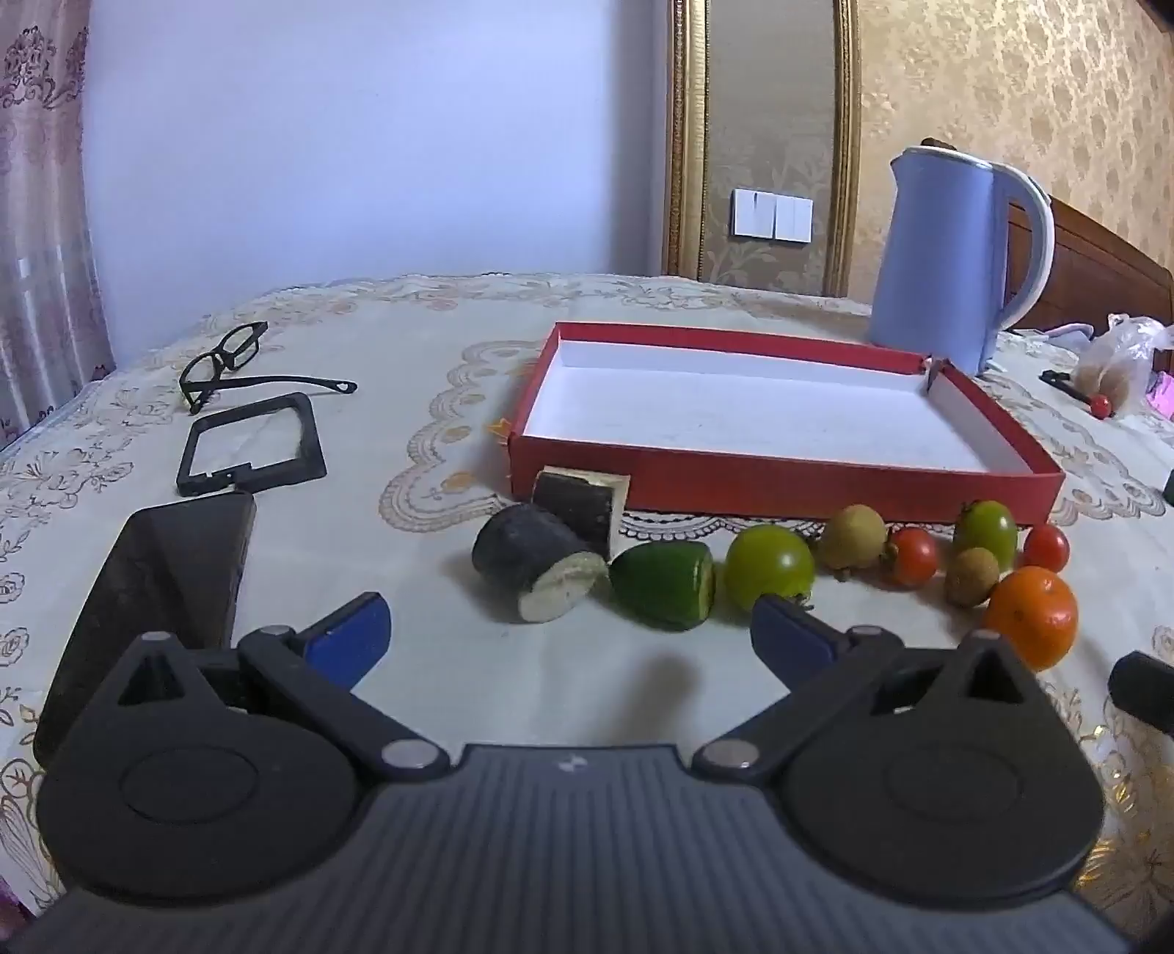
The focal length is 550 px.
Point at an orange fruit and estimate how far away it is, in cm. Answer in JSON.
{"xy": [1025, 614], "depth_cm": 14.7}
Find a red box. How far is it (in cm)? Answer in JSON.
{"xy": [715, 422], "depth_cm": 33.2}
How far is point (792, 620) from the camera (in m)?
0.109
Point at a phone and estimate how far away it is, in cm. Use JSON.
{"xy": [173, 568], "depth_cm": 18.9}
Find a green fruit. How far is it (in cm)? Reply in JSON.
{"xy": [662, 581], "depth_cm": 18.3}
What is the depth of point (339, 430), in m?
0.323
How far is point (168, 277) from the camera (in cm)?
86.2
